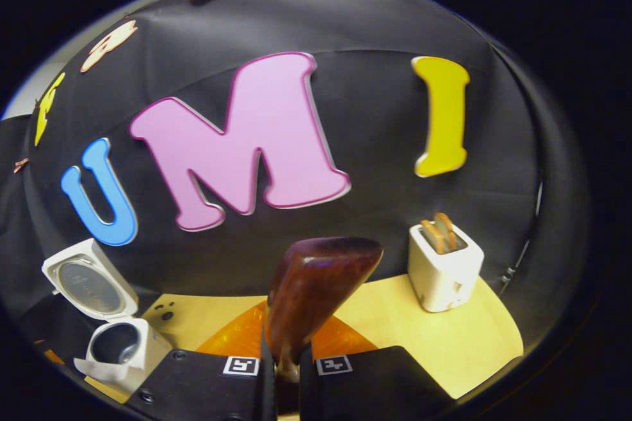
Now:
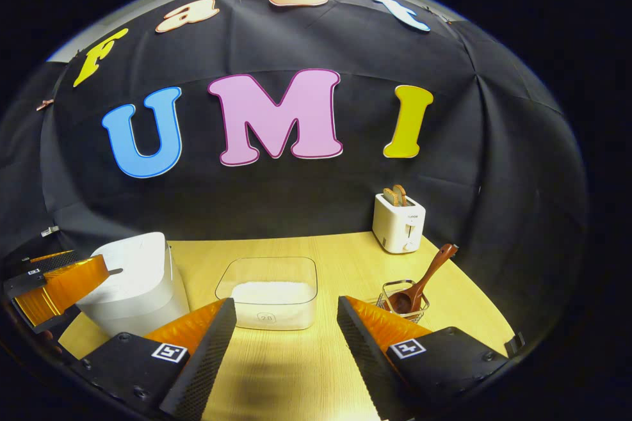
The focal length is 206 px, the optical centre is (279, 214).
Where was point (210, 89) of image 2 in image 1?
[133, 132]
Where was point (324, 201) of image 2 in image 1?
hidden
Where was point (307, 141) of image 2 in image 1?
[287, 181]
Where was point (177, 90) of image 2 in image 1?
[105, 142]
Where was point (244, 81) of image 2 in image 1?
[169, 108]
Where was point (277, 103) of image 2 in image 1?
[223, 129]
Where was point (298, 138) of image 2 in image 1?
[272, 179]
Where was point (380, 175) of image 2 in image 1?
[416, 202]
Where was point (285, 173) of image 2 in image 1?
[271, 228]
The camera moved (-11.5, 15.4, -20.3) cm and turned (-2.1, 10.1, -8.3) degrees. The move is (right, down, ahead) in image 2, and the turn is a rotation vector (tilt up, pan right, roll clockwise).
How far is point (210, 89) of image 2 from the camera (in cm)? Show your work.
Match in image 1: (133, 132)
Lens distortion: too large to triangulate
Estimated depth ≈ 44.7 cm
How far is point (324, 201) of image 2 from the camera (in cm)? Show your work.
Match in image 1: hidden, so can't triangulate
Estimated depth ≈ 68.7 cm
